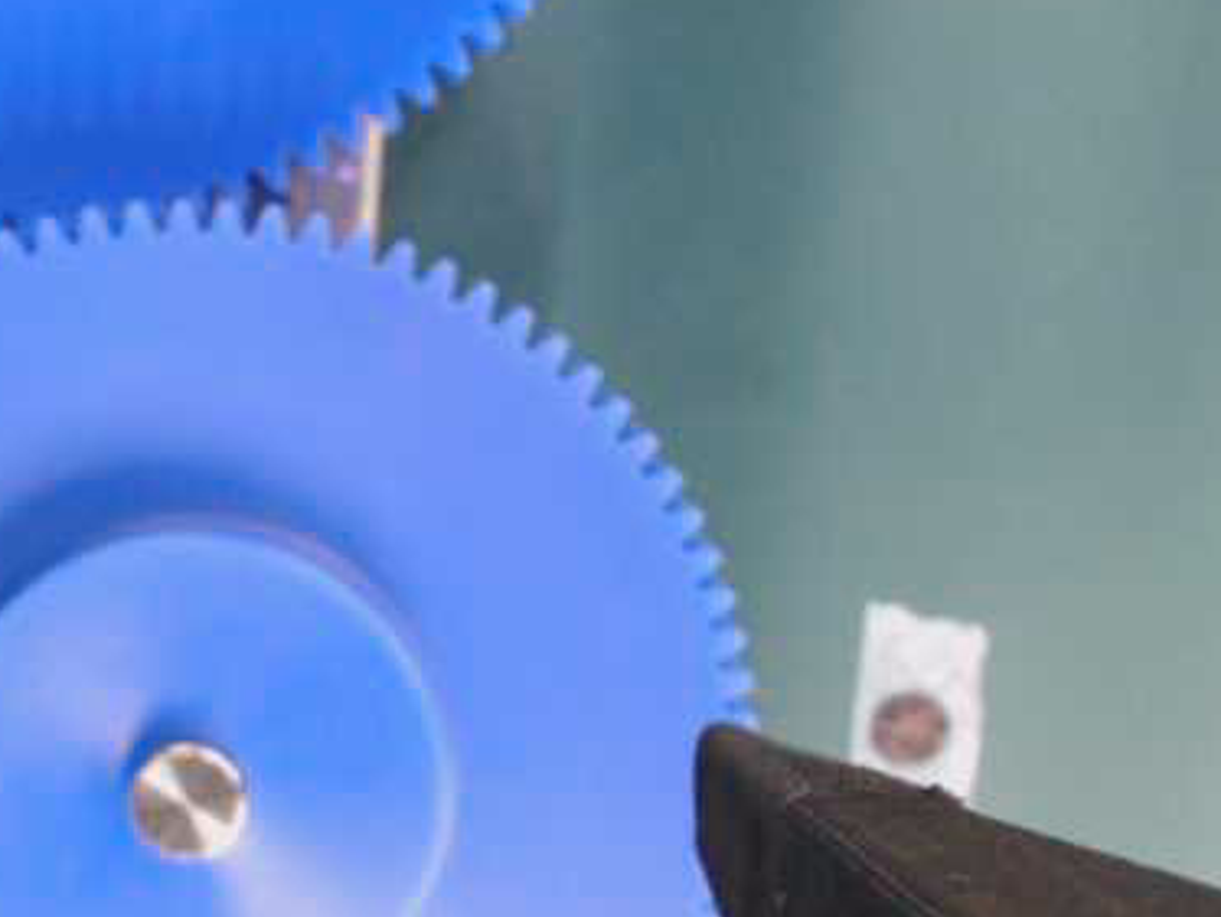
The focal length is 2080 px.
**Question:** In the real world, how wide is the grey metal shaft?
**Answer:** 10 mm.

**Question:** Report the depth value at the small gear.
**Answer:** 191 mm.

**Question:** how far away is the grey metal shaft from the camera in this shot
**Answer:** 190 mm.

